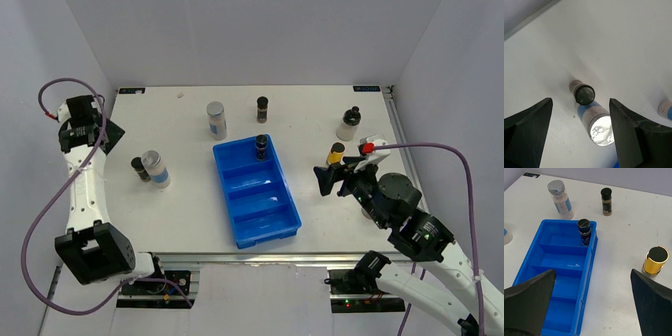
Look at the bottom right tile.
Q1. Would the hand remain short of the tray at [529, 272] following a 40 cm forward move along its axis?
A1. no

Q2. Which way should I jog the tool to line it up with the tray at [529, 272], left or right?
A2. left

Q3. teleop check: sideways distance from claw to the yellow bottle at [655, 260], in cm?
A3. 12.1 to the right

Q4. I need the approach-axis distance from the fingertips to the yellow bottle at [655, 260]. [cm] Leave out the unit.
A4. 9.5

